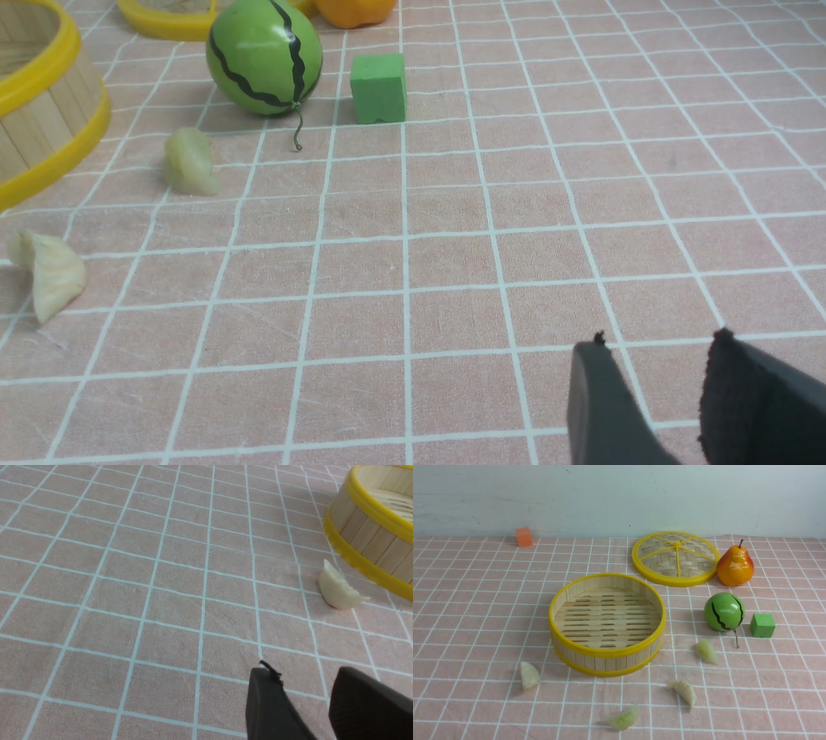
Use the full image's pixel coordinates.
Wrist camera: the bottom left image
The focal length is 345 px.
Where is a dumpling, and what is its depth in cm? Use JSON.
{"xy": [338, 589], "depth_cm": 32.7}
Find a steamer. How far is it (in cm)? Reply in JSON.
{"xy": [371, 541], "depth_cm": 35.9}
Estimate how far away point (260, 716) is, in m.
0.090
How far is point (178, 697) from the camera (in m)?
0.235
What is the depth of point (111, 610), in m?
0.278
